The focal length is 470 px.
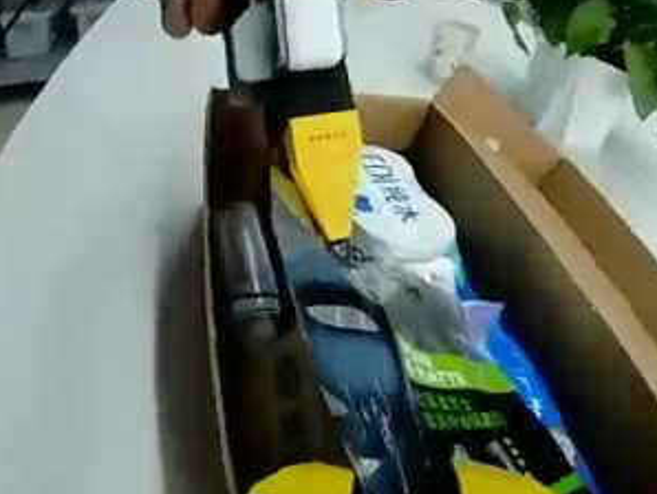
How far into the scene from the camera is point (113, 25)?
1.980 ft

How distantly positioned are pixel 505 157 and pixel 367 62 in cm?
33.2

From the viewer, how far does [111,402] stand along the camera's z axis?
203mm

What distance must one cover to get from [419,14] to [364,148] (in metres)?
0.861

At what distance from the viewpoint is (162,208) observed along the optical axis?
0.315m

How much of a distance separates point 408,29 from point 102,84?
612 mm

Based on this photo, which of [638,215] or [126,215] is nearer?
[126,215]

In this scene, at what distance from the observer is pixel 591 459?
16.2 centimetres

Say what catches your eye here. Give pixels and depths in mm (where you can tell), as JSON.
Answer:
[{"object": "shoe box", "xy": [651, 380]}, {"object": "white table", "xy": [51, 334], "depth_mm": 223}]

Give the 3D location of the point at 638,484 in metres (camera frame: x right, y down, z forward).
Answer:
(0.119, 0.097, 0.138)

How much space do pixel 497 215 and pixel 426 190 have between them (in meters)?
0.072

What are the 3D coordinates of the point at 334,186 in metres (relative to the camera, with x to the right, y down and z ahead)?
(0.002, -0.022, 0.169)

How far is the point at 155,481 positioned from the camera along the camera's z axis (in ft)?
0.586

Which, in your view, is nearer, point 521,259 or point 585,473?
point 585,473

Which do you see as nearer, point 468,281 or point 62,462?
point 62,462

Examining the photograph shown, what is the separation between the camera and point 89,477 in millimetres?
172

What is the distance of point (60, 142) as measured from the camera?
0.356 m

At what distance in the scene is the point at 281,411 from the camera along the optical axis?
165 mm
